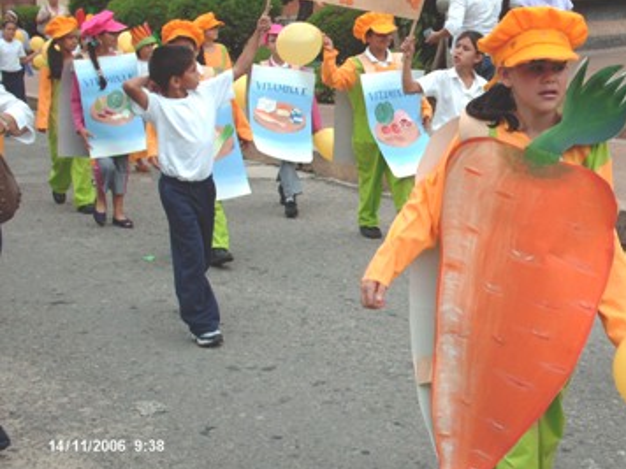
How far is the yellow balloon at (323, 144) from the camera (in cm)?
1057.0
